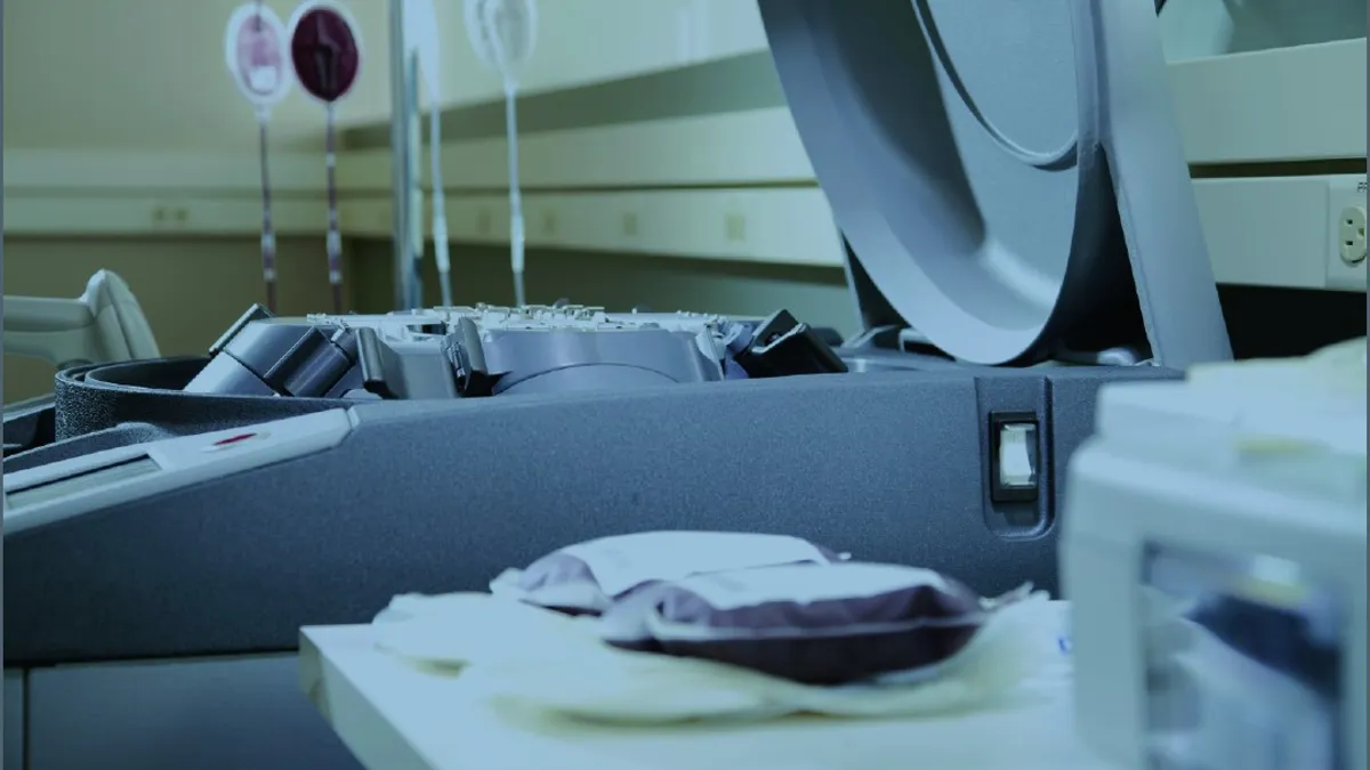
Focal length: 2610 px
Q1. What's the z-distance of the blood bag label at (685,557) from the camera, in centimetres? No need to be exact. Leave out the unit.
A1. 97

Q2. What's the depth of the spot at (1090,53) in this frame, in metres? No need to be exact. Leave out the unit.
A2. 1.15

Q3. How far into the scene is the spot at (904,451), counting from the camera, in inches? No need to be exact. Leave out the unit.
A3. 43

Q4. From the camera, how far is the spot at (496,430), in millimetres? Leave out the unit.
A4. 1062

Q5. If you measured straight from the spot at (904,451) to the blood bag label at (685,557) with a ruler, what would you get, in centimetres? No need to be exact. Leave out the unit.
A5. 17

